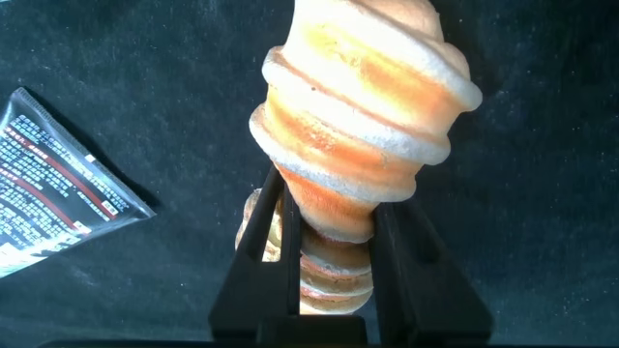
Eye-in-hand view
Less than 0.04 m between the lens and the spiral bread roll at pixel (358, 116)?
no

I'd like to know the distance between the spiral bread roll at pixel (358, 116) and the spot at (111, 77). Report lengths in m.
0.098 m

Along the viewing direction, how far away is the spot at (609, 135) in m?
0.100 m

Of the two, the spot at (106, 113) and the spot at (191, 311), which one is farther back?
the spot at (191, 311)

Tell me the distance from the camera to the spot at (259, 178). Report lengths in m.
0.138 m

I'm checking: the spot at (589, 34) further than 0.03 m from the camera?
yes

